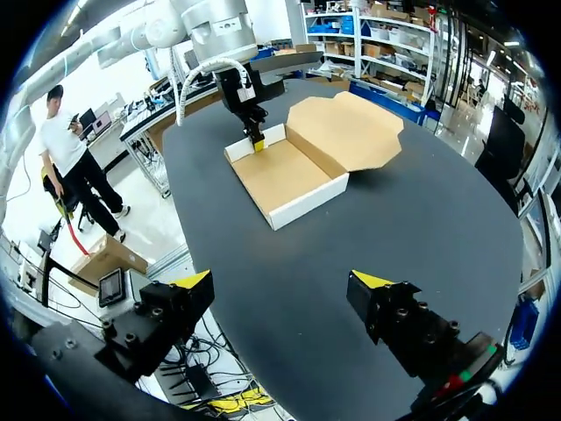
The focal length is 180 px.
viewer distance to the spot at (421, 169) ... 31.3 centimeters
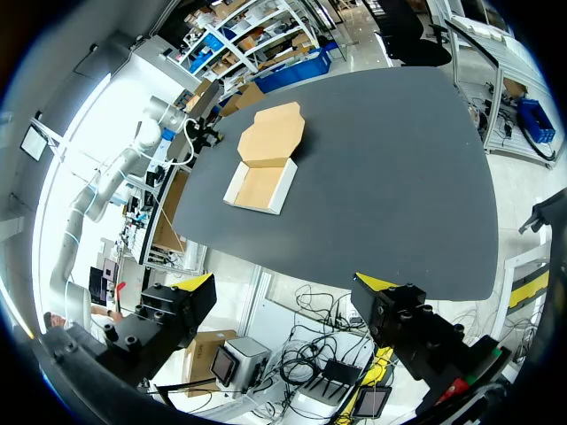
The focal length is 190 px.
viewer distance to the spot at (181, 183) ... 160.2 centimeters
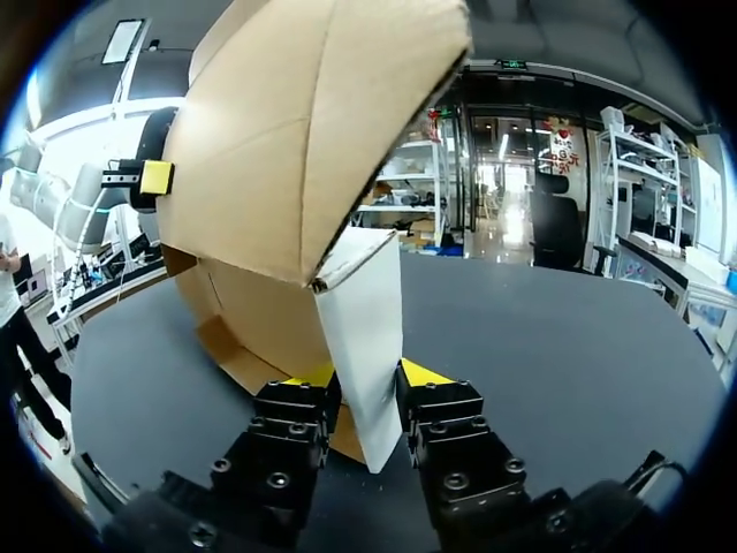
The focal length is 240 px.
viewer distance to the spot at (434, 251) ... 240.2 centimeters
